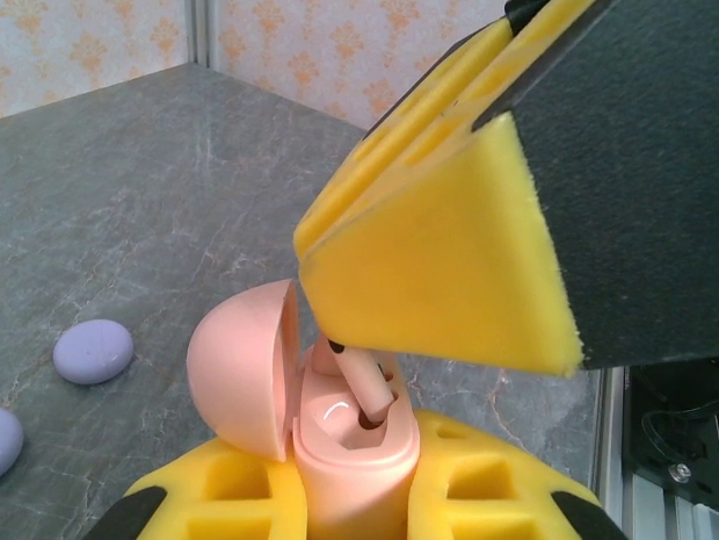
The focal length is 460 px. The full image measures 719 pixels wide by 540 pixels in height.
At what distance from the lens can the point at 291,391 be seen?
7.8 cm

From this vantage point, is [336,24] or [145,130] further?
[336,24]

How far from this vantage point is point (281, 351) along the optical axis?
2.79 inches

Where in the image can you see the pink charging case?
(350, 448)

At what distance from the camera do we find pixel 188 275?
1.308 feet

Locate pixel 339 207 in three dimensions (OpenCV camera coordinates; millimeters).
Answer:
(-4, -12, 87)

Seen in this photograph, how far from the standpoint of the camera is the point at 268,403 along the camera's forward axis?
6.1 centimetres

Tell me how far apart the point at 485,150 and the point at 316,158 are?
565 mm

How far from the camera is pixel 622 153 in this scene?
0.161 feet

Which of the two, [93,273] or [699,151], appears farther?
[93,273]

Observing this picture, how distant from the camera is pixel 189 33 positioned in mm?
759

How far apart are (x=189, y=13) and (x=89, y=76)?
207 mm

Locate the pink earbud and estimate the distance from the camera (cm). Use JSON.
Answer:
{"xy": [362, 379], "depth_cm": 7.7}

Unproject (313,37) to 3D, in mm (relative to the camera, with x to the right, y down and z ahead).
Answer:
(-71, -360, 703)

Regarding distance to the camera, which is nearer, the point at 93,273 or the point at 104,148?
the point at 93,273

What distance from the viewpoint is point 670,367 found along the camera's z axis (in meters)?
0.369

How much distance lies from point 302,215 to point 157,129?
0.242m

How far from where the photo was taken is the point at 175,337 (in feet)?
1.143
